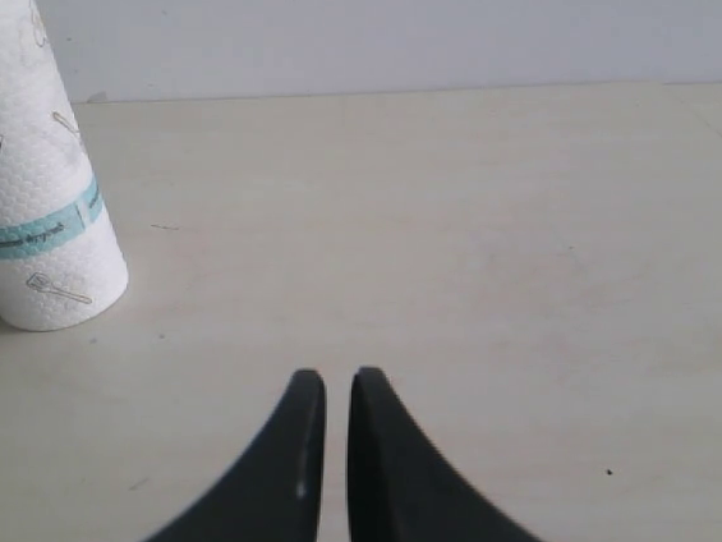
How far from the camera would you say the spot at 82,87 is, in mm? Around 652 millimeters.
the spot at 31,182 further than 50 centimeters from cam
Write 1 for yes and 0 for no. 0
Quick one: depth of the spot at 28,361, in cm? 36.1 centimeters.
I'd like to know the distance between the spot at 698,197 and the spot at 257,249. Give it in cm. About 33.2 centimeters, straight-line.
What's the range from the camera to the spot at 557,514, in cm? It's 28.3 centimeters away.
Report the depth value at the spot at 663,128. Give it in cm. The depth is 58.0 centimeters.
